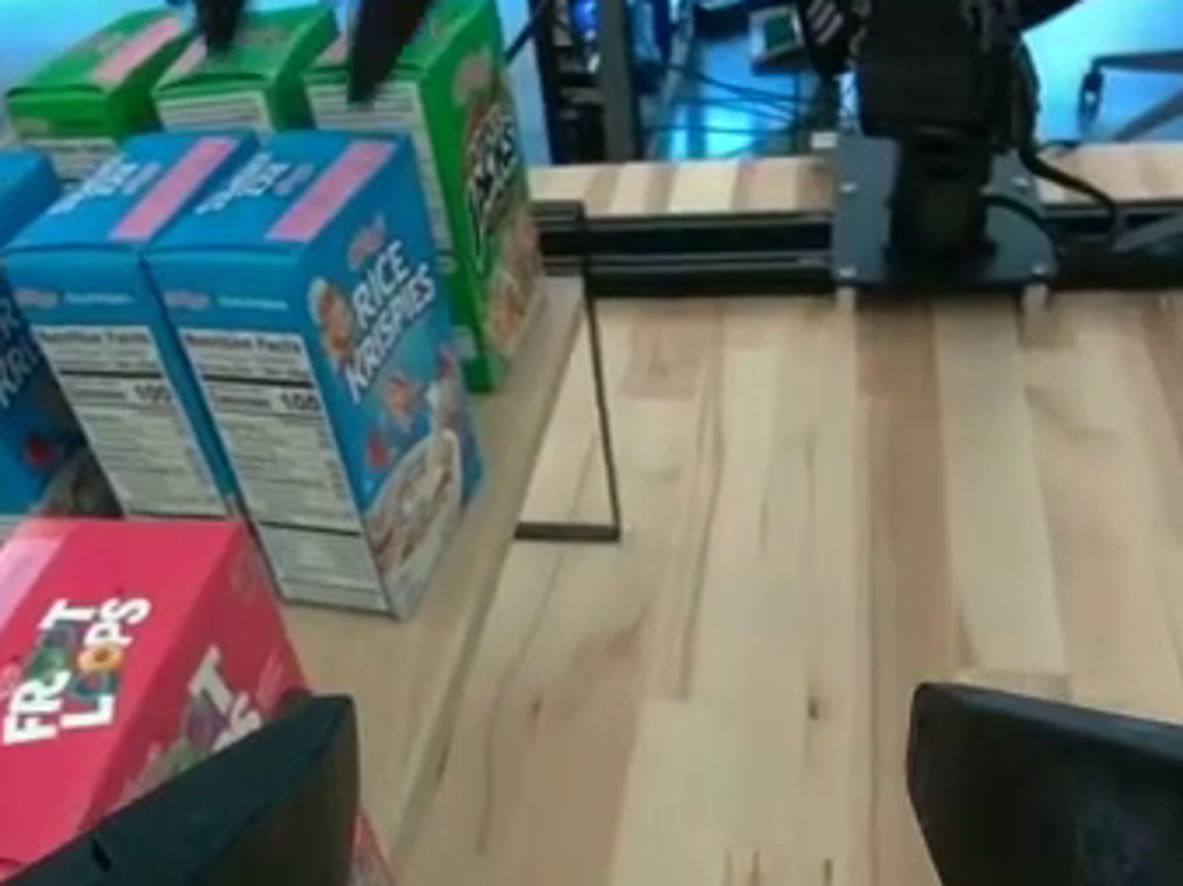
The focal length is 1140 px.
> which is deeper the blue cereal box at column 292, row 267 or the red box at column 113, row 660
the blue cereal box
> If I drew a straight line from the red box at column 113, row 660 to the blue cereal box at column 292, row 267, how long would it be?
~12.3 cm
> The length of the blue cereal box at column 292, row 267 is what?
~13.4 cm
